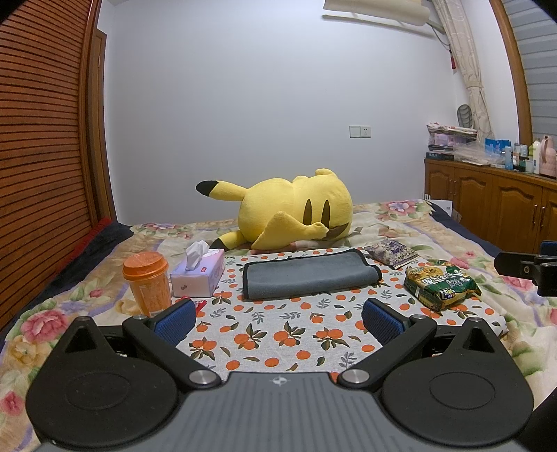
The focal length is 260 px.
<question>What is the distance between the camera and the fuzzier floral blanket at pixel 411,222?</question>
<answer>103.0 cm</answer>
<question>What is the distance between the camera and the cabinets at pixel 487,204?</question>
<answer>121.2 cm</answer>
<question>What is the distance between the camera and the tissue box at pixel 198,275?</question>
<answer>52.6 cm</answer>
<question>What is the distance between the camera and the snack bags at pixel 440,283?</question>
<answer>44.2 cm</answer>
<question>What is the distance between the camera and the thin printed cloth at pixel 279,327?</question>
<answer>43.5 cm</answer>
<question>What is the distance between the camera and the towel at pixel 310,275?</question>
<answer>58.9 cm</answer>
